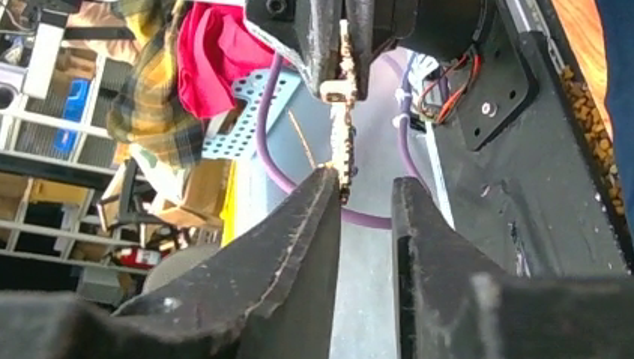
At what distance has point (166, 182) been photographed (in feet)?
4.79

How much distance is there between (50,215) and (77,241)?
9.94 inches

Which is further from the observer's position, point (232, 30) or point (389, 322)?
point (232, 30)

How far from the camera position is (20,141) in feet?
13.89

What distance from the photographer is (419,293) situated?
0.259 feet

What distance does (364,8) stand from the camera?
159 millimetres

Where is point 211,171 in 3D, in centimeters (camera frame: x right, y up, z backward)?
(-22.5, 2.0, -144.8)

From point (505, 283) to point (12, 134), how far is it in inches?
180.44

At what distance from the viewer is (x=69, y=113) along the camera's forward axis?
4127 mm

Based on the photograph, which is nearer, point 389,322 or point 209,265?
point 209,265

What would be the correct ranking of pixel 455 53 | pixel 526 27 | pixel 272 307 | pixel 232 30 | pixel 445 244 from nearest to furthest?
1. pixel 272 307
2. pixel 445 244
3. pixel 526 27
4. pixel 455 53
5. pixel 232 30

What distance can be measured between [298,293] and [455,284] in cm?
2.1

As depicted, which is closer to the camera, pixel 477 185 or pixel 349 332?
pixel 477 185

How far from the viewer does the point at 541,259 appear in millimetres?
365

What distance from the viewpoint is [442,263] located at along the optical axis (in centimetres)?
8.9

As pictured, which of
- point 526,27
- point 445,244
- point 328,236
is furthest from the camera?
point 526,27

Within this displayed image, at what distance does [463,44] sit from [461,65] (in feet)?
0.06

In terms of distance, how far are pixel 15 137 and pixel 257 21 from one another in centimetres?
441.0

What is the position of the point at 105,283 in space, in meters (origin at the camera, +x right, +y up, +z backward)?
(-1.361, -0.663, -4.507)

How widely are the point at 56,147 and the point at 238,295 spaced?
4478 mm

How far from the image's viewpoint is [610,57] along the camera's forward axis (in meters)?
0.34

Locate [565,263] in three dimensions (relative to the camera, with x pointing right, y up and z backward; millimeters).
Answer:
(138, -47, -350)

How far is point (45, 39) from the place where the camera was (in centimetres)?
81.6
